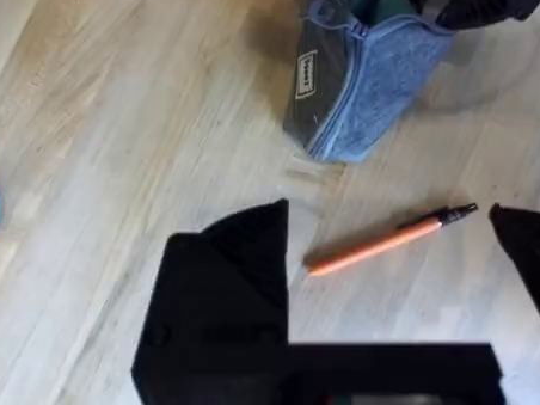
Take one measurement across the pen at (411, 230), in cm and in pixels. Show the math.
Physical size ≈ 14.9 cm
Edges: (312, 275), (474, 203)
Size in the image = √((474 - 312)² + (275 - 203)²) = 177 px
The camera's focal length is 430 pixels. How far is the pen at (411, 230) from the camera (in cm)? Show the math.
Distance from the camera = focal length × physical size / size in the image = 430 × 14.9 / 177 = 36.2 cm
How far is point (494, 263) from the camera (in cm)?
36.5
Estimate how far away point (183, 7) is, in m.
0.399
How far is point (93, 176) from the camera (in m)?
0.387
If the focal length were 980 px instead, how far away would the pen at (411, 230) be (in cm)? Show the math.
Distance from the camera = focal length × physical size / size in the image = 980 × 14.9 / 177 = 82.5 cm
